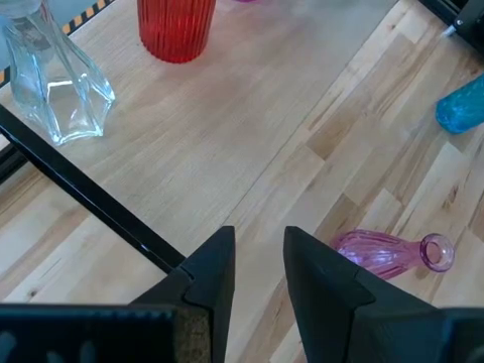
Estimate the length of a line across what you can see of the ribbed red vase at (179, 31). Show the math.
Real size ~ 5.5 cm
Endpoints: (139, 31), (208, 31)
Apparent size = 208 - 139 = 69 px
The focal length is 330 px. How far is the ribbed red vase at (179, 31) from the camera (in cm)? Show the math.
Depth = focal length * real size / apparent size = 330 * 5.5 / 69 = 26.3 cm
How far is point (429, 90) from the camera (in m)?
0.530
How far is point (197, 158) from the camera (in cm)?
26.5
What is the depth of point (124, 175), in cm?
24.9
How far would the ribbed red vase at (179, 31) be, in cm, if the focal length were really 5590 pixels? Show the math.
Depth = focal length * real size / apparent size = 5590 * 5.5 / 69 = 445.6 cm
